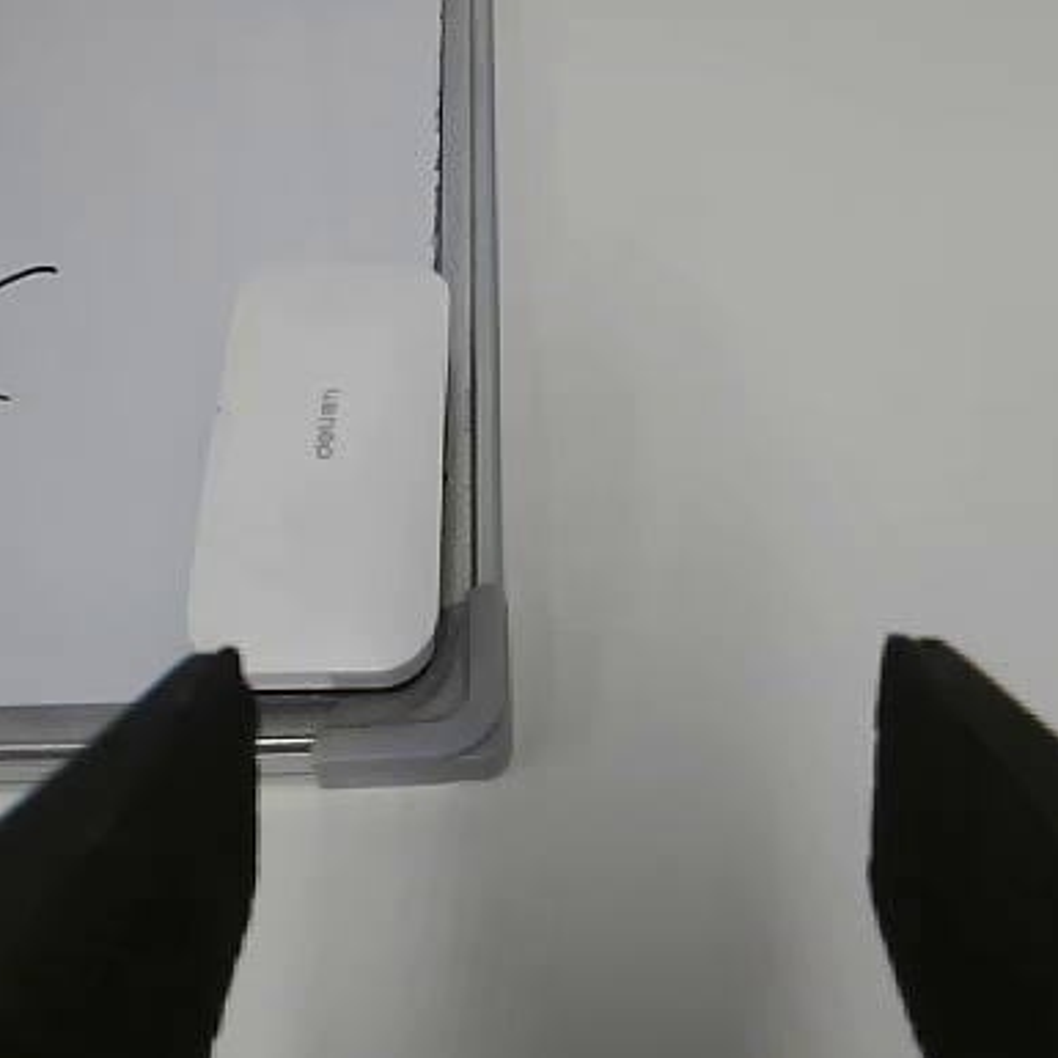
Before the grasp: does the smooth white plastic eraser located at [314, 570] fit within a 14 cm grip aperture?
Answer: Yes.
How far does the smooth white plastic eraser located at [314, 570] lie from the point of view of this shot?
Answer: ~33 cm.
